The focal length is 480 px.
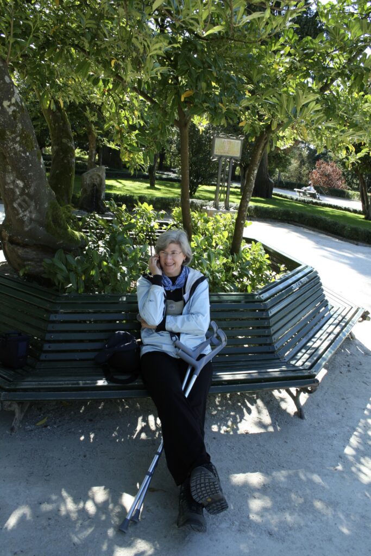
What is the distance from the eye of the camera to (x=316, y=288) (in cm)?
582

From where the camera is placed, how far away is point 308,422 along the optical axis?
4.11 m

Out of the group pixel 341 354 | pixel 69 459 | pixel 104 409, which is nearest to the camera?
pixel 69 459

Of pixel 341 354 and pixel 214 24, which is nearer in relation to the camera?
pixel 214 24

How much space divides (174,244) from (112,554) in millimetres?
2178

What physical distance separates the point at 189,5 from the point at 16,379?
3.14 metres

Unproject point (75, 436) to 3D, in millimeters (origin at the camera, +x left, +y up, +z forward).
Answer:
(817, -1183, 3570)

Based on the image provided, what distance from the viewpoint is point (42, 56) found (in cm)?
552

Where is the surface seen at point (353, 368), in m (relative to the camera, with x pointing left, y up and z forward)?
(-1.85, -0.99, 5.26)

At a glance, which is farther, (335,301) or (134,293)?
(335,301)

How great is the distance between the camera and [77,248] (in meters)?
5.03

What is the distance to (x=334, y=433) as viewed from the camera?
398 cm

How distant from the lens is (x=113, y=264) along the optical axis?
15.3ft

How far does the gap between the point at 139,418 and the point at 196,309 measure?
1.01 meters

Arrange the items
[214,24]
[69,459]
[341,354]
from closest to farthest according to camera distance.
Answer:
1. [69,459]
2. [214,24]
3. [341,354]

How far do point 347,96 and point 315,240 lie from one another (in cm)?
946

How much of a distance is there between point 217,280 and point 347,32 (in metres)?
2.74

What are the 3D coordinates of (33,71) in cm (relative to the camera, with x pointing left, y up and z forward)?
(177, 241, 559)

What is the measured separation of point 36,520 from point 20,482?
0.37 metres

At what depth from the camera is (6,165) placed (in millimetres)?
4652

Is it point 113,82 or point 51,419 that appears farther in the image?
point 113,82

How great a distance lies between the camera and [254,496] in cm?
316

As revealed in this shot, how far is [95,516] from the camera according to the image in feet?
9.35
